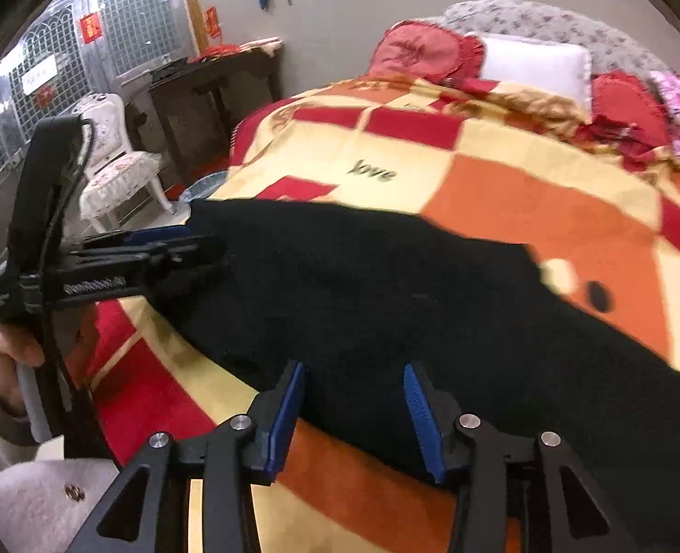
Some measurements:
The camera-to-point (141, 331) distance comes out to 195 mm.
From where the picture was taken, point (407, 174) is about 275 mm away.
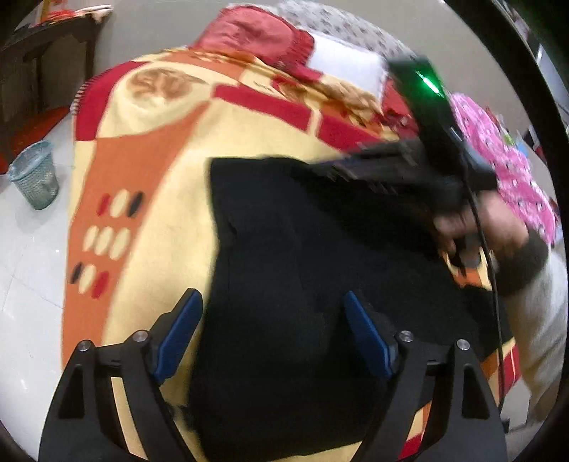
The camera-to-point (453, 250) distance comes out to 161 mm.
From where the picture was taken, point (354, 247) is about 165 mm away.
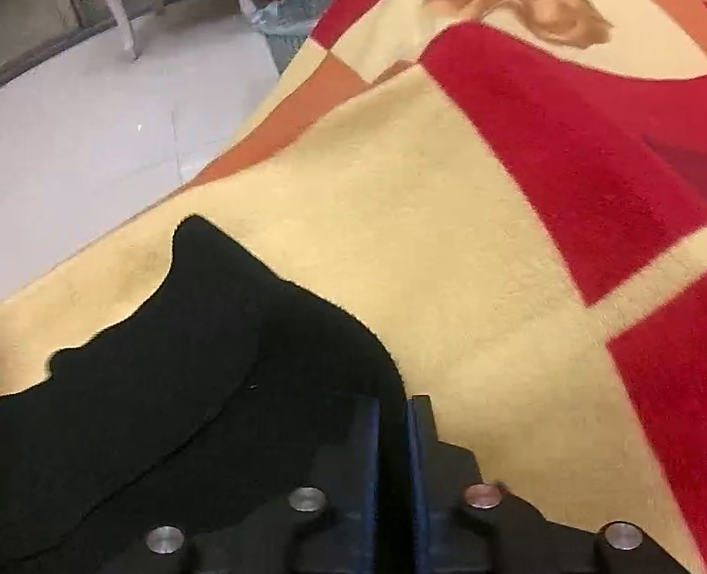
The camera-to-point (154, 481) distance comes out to 118 mm.
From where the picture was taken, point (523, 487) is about 110 mm away.
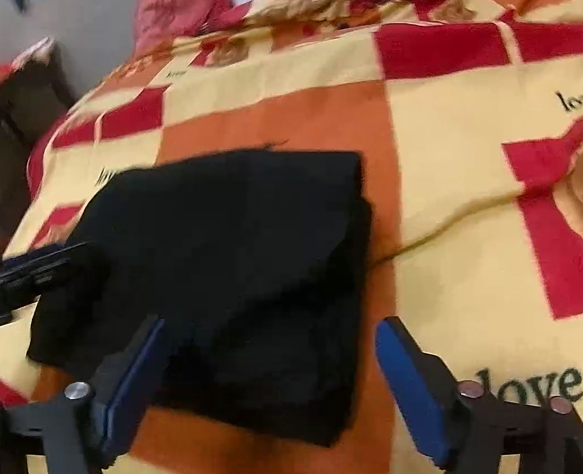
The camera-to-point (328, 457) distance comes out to 129 mm.
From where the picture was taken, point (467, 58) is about 257 mm away.
